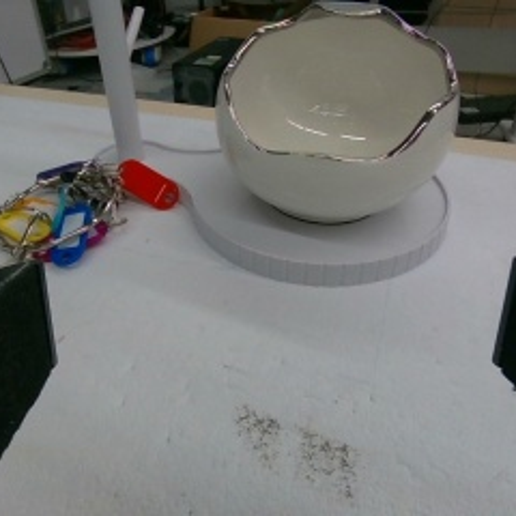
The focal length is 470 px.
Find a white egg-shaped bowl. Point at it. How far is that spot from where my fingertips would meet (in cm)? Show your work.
Where the fingertips would meet: pixel (260, 284), depth ≈ 11.2 cm
White egg-shaped bowl: pixel (336, 112), depth ≈ 31.2 cm
Ahead = object depth − fingertip depth = 31.2 − 11.2 = 20.0 cm
Right of the fingertips ≈ 6.7 cm
Down from the fingertips ≈ -10.3 cm
Total distance = √(ahead² + right² + down²) = √(20.0² + 6.7² + (-10.3)²) = 23.5 cm
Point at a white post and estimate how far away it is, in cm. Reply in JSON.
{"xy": [108, 24], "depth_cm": 30.0}
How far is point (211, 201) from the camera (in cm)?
30.4
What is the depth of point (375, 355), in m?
0.218
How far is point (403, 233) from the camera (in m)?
0.272
